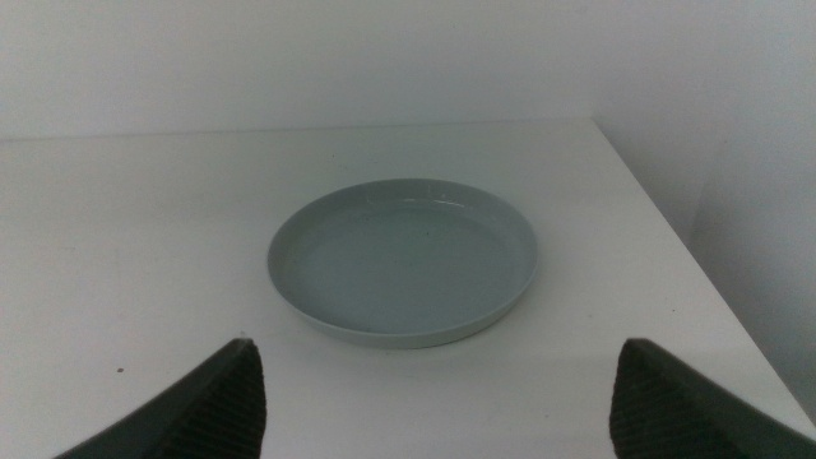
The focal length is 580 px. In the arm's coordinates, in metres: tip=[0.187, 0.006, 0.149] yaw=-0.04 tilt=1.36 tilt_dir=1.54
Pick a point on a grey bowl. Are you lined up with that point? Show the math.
Grey bowl: pixel (402, 260)
Going straight down, the gripper lands: below the image
Offset right in the image ≈ -0.015 m
Offset up in the image ≈ 0.249 m
Image right, in the arm's axes = (cos(yaw), sin(yaw)) = (cos(-0.04), sin(-0.04)) = (0.999, -0.040)
Image up, in the arm's axes = (-sin(yaw), cos(yaw)) = (0.040, 0.999)
Move = offset right × image right + offset up × image up = -0.015 × (0.999, -0.040) + 0.249 × (0.040, 0.999) = (-0.005, 0.249) m
Goal = tip + move = (0.187, 0.006) + (-0.005, 0.249) = (0.182, 0.255) m
Length of the move = √((-0.005)² + 0.249²) = 0.249 m
Lined up (within 0.02 m)? 0.249 ≥ 0.02, so no
